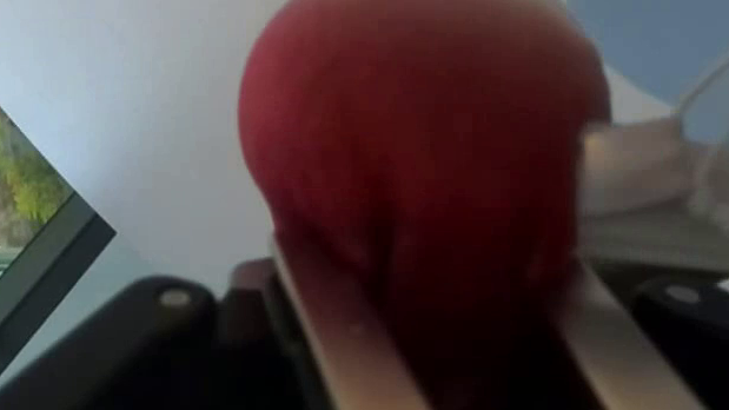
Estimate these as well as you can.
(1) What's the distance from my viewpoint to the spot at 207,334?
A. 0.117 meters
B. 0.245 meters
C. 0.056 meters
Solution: A
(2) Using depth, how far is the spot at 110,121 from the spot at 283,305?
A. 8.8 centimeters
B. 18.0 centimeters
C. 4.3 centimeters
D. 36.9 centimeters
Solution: D
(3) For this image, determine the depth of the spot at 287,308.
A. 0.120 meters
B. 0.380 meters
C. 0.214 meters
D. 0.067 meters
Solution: A
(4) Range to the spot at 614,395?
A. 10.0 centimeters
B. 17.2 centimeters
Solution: A
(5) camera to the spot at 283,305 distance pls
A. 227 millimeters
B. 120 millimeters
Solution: B
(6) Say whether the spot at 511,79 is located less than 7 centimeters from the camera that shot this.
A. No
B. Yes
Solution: A
